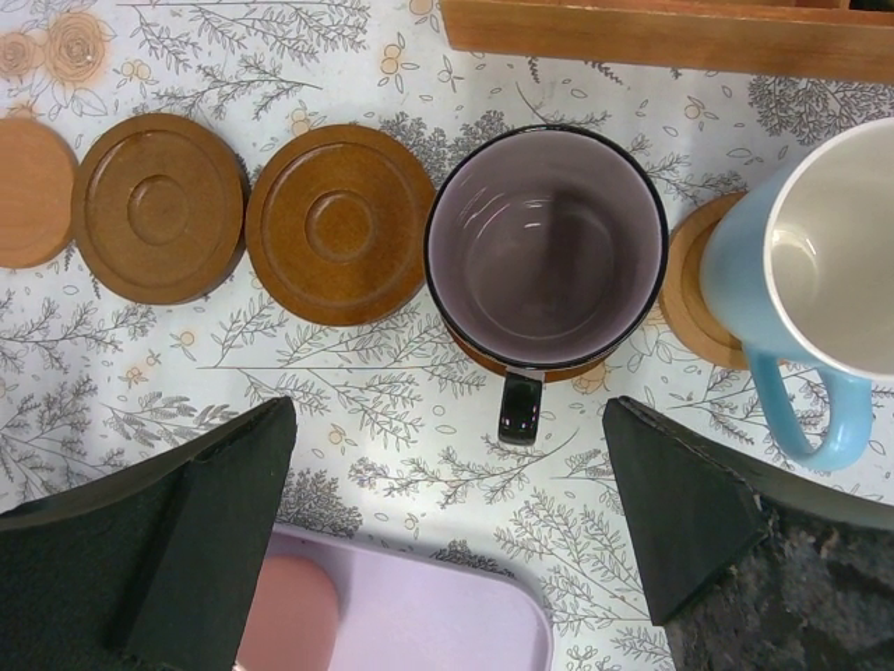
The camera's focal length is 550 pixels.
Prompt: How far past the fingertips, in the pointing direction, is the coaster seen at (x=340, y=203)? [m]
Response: 0.17

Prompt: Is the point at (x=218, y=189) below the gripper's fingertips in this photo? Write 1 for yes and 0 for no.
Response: 0

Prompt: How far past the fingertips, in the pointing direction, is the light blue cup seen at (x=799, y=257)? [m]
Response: 0.12

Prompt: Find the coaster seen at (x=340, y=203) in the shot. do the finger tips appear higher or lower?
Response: lower

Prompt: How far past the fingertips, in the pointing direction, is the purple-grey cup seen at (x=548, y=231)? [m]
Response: 0.14

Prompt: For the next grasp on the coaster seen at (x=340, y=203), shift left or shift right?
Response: left

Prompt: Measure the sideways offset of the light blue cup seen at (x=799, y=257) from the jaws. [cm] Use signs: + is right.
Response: 17

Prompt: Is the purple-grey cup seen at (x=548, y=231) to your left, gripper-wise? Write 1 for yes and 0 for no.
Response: 0

